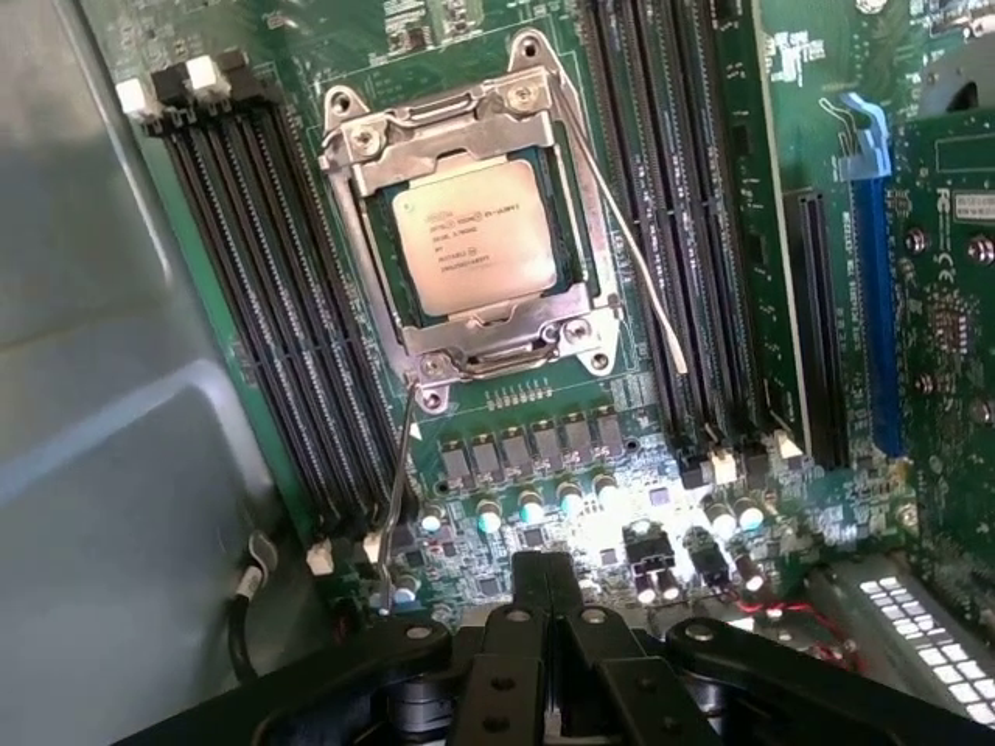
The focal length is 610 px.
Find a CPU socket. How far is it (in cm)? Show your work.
Pixel: (464, 187)
Edge pixels: (440, 96), (521, 370)
Apparent size = sqrt((521 - 440)^2 + (370 - 96)^2) = 286 px
Real size ≈ 8.4 cm
Distance = focal length * real size / apparent size = 610 * 8.4 / 286 = 17.9 cm
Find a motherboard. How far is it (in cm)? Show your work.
Pixel: (576, 249)
Edge pixels: (207, 312), (984, 312)
Apparent size = 984 - 207 = 777 px
Real size ≈ 21.6 cm
Distance = focal length * real size / apparent size = 610 * 21.6 / 777 = 17.0 cm
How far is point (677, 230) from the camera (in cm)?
18.1
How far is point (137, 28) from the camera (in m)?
0.173
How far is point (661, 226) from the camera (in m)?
0.182
